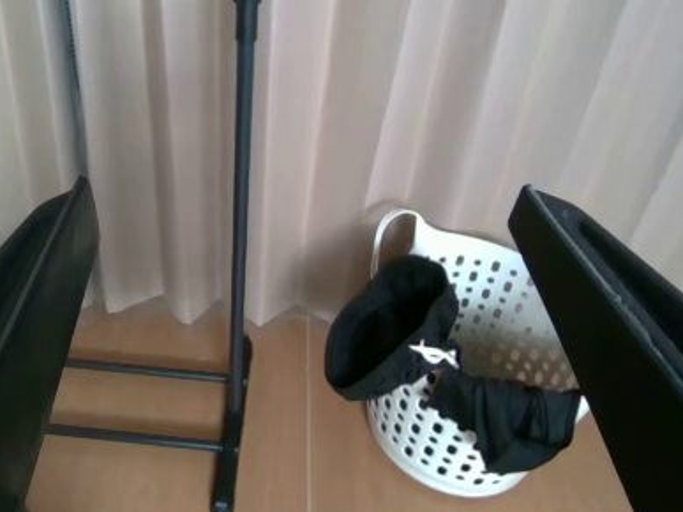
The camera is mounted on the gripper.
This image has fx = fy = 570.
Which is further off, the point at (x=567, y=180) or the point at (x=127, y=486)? point at (x=567, y=180)
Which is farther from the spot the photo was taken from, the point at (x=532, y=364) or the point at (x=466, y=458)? point at (x=532, y=364)
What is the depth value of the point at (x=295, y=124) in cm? 106.4
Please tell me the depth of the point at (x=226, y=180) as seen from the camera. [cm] 115.0
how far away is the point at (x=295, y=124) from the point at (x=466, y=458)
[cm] 64.6
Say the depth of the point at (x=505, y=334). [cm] 124.0
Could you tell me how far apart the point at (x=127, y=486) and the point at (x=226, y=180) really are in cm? 60.1
